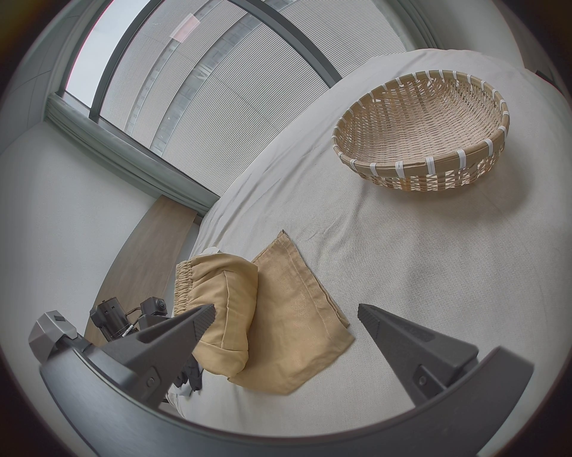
[INFO] depth of the point at 241,131: 105.7 cm.
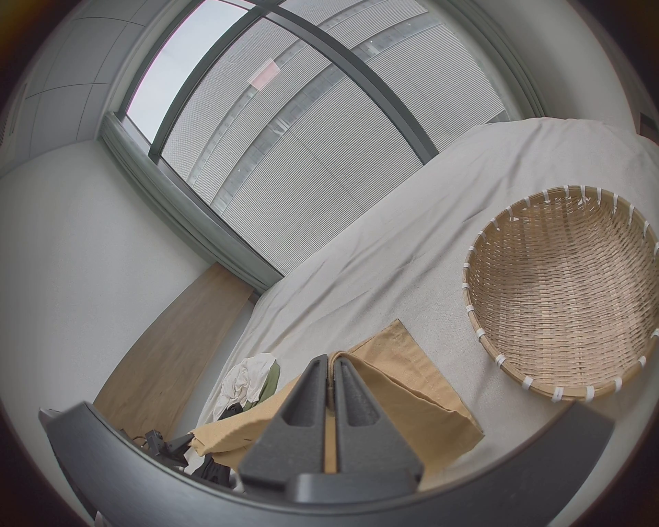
[INFO] depth of the point at 379,292: 42.2 cm.
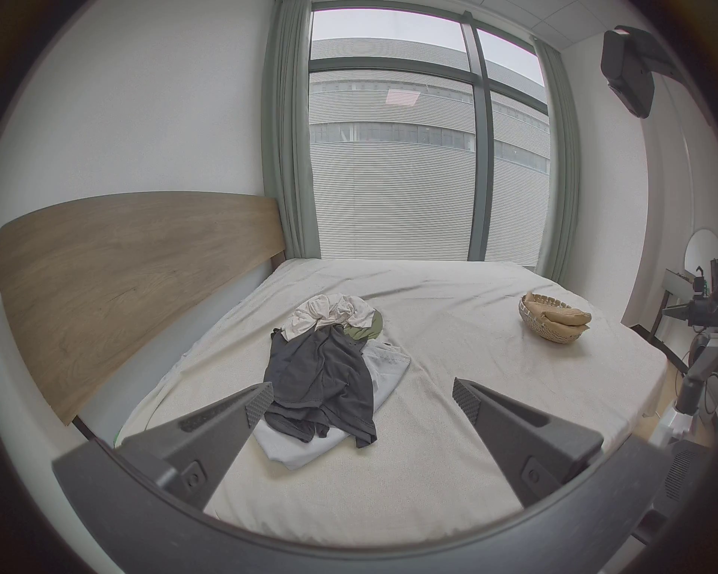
[INFO] depth of the point at 315,218: 136.1 cm.
